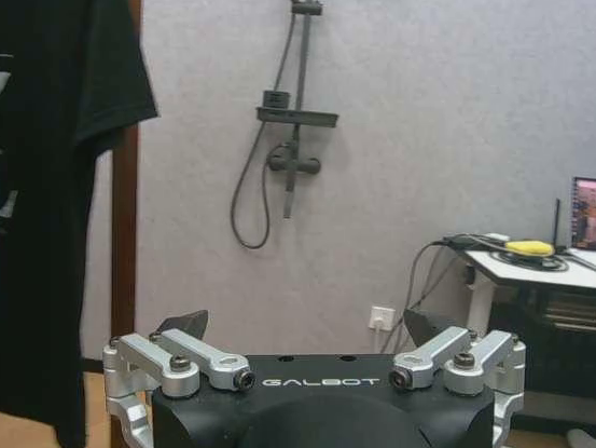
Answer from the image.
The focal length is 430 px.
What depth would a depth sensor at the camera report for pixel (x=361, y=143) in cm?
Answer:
154 cm.
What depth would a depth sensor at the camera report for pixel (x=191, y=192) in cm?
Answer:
160 cm.
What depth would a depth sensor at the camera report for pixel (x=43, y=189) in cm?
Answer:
47 cm.
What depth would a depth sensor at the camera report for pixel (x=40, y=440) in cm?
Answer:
136 cm.
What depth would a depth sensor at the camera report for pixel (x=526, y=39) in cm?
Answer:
145 cm.
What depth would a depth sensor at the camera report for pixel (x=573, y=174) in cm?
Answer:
151 cm.
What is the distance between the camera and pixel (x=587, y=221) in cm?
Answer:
133 cm.
